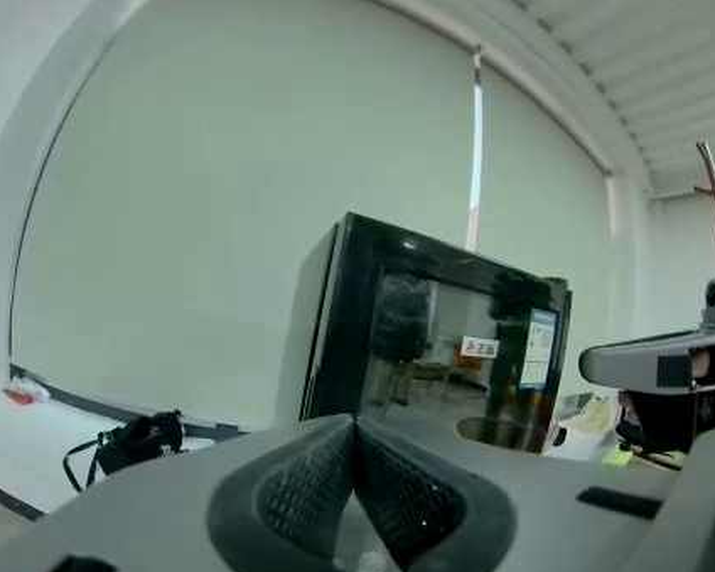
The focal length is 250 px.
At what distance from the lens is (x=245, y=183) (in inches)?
29.48

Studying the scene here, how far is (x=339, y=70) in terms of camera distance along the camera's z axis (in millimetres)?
859

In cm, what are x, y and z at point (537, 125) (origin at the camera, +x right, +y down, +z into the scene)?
(116.5, -103.9, 130.6)

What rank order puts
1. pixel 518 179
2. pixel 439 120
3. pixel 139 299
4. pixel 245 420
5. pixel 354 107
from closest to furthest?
pixel 139 299 → pixel 245 420 → pixel 354 107 → pixel 439 120 → pixel 518 179

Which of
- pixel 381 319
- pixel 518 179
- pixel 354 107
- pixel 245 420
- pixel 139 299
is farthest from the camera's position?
pixel 518 179

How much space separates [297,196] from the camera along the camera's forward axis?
0.808 metres

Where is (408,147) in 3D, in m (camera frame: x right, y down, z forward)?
(0.210, -0.561, 0.956)

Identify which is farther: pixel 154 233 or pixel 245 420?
pixel 245 420

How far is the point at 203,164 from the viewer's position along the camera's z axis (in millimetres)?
701

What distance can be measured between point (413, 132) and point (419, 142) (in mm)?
49

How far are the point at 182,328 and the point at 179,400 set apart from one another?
0.244 metres

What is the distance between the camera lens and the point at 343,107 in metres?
0.863

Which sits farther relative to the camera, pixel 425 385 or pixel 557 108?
pixel 557 108

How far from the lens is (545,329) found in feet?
1.043

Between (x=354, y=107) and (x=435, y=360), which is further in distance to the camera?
(x=354, y=107)

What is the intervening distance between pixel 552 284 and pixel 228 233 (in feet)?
2.672

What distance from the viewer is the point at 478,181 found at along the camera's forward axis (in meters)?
1.081

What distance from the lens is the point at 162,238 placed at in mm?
663

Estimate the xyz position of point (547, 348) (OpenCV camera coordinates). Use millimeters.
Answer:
(277, 90, 320)

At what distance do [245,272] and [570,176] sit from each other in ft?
6.893

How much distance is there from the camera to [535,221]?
123.0 cm

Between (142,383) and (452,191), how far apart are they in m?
1.365

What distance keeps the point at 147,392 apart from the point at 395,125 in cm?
132.7
